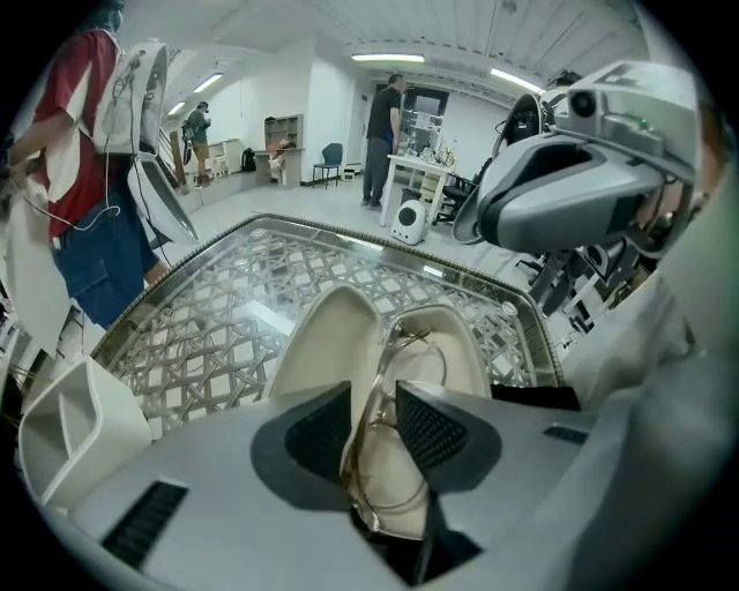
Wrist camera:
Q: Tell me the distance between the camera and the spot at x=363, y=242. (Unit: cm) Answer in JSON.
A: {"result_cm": 31.6}
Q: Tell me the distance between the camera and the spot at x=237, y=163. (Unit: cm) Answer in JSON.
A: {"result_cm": 255.7}
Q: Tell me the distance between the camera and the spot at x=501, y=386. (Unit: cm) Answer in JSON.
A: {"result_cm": 16.0}
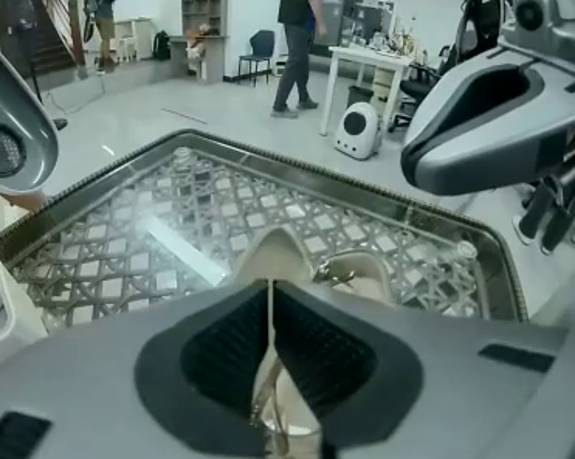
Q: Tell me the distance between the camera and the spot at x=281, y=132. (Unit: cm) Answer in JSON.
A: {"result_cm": 192.0}
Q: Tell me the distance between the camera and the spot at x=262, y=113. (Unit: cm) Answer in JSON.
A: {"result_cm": 217.4}
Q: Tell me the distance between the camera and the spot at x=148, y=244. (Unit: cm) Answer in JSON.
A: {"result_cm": 24.5}
